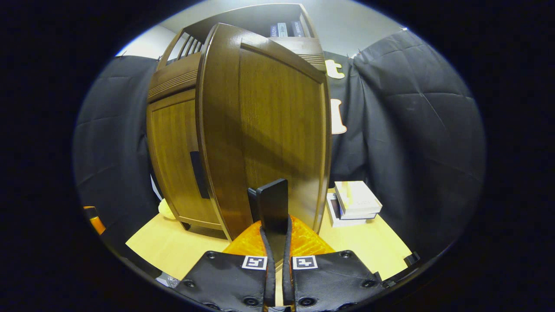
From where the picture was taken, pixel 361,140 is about 36.0 inches away.
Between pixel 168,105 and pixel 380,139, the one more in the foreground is pixel 168,105.
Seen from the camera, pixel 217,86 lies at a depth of 4.2 inches.
